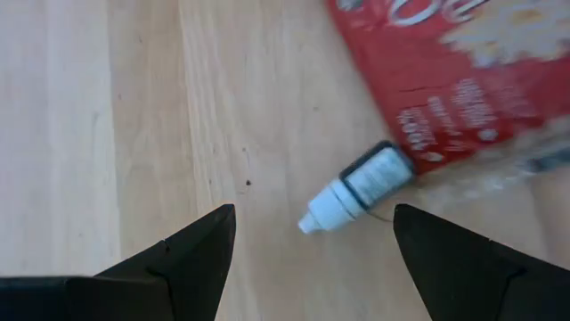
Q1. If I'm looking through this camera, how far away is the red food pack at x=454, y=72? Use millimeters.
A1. 103 mm

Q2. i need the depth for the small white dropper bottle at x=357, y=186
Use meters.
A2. 0.108 m

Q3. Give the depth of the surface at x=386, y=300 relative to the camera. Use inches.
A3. 4.5 in

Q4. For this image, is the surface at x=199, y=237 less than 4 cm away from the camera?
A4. no

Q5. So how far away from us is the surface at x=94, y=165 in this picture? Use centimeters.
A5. 15.9 cm

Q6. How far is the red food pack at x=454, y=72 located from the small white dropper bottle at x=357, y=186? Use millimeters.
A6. 54 mm

